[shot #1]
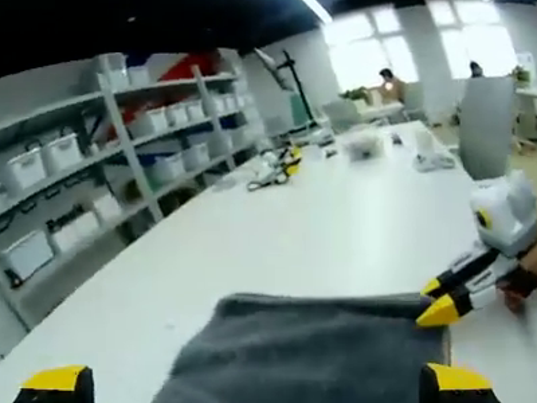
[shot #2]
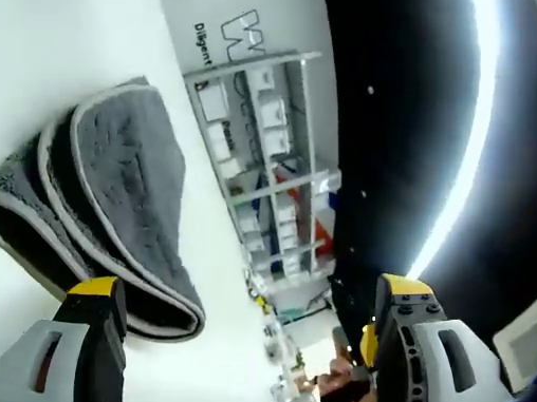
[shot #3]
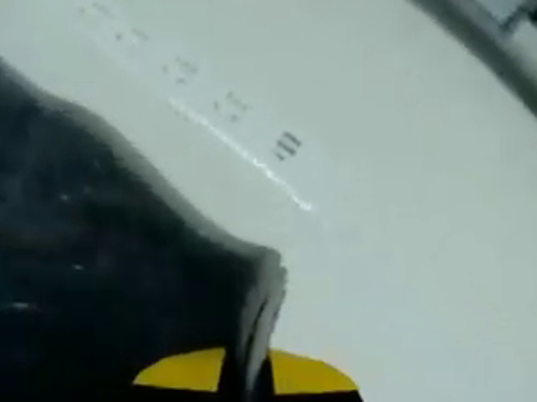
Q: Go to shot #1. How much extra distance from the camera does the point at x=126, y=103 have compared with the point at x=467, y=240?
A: 2.46 m more distance.
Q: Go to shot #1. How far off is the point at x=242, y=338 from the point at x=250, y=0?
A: It comes to 4.43 m.
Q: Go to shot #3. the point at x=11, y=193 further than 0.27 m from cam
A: No
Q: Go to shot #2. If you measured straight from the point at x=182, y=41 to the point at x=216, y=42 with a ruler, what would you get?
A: It comes to 0.40 m.
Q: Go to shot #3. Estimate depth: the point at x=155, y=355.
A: 0.12 m or so.
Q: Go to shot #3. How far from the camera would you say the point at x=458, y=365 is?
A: It's 0.21 m away.
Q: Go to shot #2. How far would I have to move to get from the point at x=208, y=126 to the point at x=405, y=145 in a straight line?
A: roughly 2.40 m
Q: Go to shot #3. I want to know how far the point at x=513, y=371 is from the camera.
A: The depth is 0.23 m.
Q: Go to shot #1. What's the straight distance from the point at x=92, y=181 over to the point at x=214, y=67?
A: Around 3.26 m.
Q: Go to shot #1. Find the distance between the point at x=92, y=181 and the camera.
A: Estimated at 2.62 m.
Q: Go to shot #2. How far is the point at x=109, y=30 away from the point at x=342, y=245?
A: 5.03 m or so.
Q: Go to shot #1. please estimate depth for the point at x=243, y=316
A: Looks like 0.40 m.
